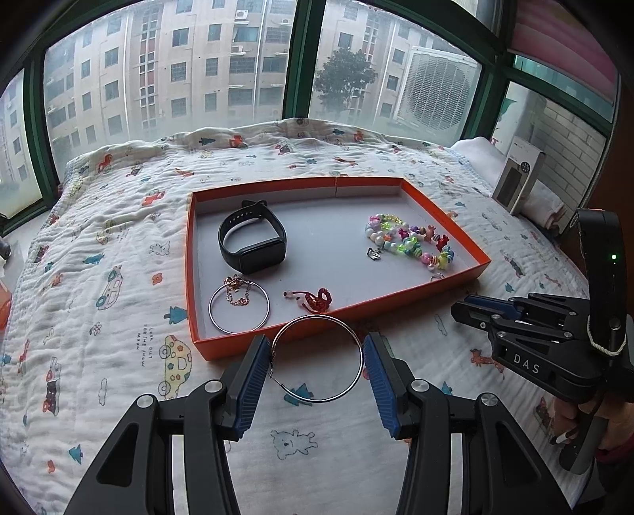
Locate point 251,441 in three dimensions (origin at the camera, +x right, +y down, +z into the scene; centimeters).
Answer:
(-4.0, 10.1, 12.0)

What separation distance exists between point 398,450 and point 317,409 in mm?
63

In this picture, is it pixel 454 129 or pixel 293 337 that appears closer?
pixel 293 337

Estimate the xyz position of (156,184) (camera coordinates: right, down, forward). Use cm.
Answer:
(-24.3, -13.7, 29.0)

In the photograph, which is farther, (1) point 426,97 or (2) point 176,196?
(1) point 426,97

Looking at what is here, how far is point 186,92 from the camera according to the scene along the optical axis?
1.073ft

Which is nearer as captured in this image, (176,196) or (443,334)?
(443,334)

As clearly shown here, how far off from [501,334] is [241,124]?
551 millimetres

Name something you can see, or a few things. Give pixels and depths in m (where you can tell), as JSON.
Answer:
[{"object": "big silver hoop", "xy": [317, 359]}, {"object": "orange tray", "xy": [337, 313], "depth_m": 0.161}]

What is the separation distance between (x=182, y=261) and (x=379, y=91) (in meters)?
0.591

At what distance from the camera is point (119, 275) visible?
18.6cm

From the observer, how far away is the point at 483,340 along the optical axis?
191 millimetres

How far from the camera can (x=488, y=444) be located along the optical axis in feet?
0.137

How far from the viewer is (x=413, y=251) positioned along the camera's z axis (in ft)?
0.833

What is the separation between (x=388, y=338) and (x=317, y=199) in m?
0.204

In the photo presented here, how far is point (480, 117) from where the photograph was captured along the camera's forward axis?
54.1 centimetres

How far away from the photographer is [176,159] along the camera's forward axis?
34.5cm

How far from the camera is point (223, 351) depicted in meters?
0.147
